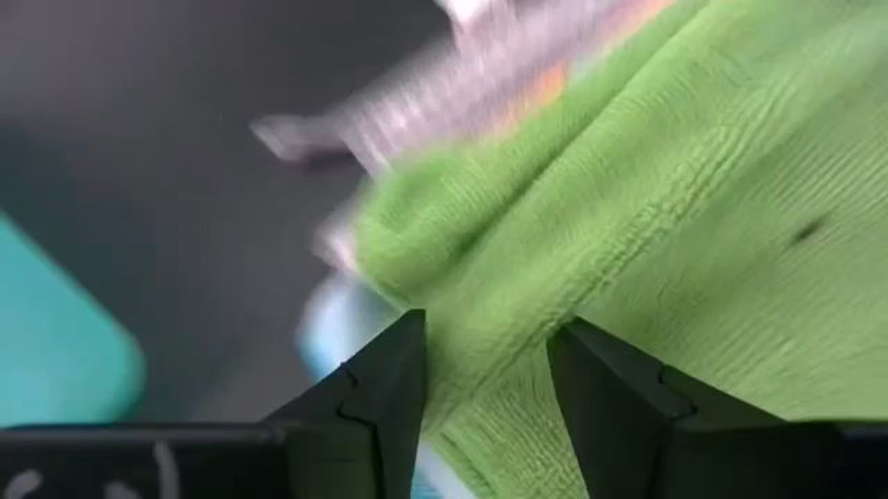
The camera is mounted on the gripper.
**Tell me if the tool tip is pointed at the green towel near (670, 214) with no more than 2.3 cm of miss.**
no

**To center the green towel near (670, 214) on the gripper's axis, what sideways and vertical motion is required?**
right: 1.7 in, then up: 1.1 in

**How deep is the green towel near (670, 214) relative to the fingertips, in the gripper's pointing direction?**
0.3 in

